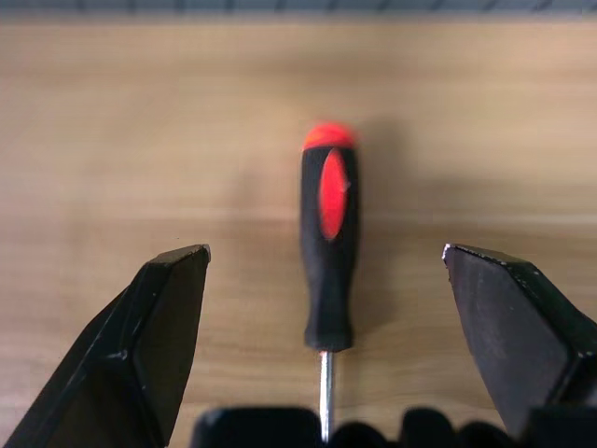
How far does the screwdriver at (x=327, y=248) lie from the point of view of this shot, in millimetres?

141 mm

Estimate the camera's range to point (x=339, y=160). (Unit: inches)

5.6 in

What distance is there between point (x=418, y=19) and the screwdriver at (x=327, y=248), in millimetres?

127 mm

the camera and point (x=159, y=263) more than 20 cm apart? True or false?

false

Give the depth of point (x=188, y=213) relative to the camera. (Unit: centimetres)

16.5 cm

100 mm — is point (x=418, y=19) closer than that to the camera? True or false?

false

